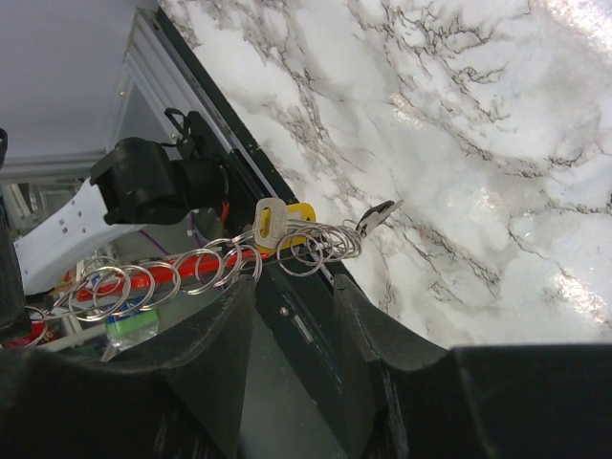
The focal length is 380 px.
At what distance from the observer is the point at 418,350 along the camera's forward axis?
73 millimetres

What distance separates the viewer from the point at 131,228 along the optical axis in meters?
0.412

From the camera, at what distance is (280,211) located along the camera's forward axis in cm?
19.3

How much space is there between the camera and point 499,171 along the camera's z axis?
0.898 feet

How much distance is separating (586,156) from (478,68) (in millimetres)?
94

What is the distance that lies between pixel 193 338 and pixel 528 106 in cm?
26.7

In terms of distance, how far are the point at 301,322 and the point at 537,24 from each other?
353 millimetres

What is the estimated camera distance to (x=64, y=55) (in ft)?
1.766

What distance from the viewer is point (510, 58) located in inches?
10.03

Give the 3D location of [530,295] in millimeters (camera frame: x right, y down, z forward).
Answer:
(165, 47, 277)

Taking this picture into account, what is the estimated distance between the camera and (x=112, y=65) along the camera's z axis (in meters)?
0.593

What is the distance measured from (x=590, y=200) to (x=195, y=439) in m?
0.274

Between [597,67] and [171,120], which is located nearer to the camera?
[597,67]

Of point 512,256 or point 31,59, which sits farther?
point 31,59

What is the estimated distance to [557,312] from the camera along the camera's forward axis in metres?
0.267

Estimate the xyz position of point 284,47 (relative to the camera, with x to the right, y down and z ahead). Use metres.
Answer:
(-0.025, -0.188, 0.381)

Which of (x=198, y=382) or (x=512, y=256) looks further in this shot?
(x=512, y=256)

